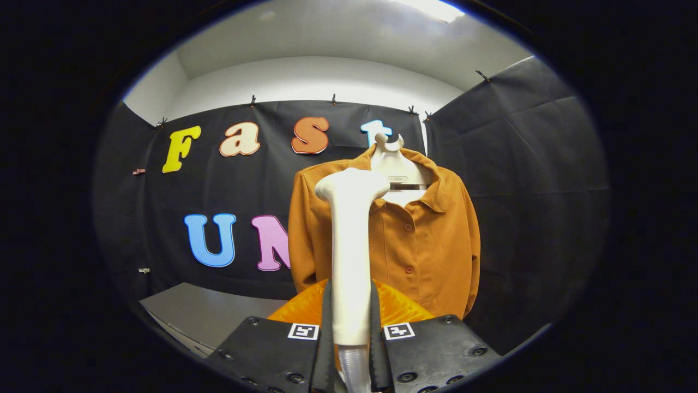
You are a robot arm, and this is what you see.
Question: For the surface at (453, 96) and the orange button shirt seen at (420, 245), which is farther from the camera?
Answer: The surface at (453, 96)

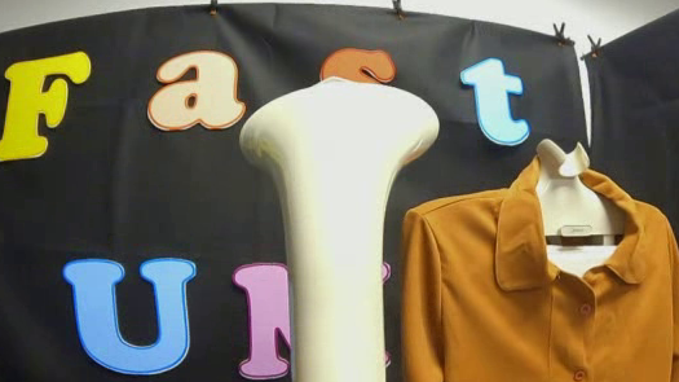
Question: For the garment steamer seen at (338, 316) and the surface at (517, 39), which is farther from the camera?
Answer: The surface at (517, 39)

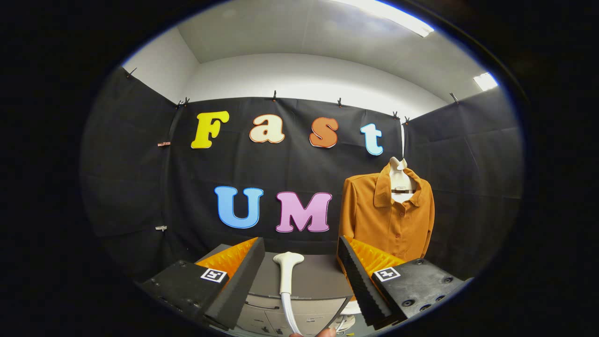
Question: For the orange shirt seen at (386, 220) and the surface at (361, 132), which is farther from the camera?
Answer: The surface at (361, 132)

